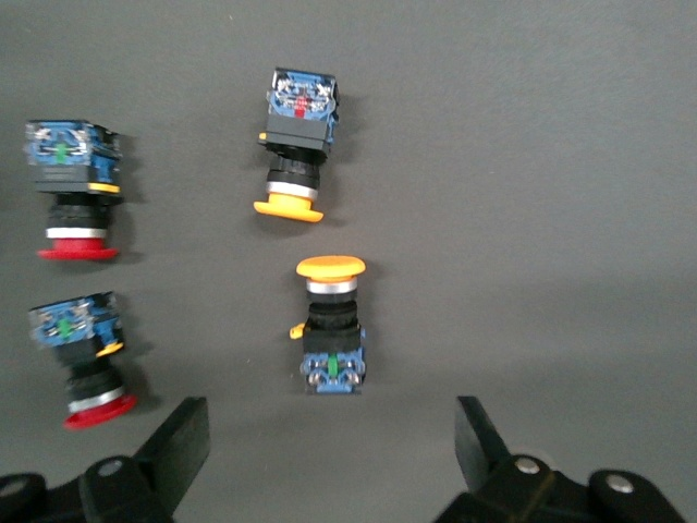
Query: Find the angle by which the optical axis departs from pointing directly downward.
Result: 7 degrees.
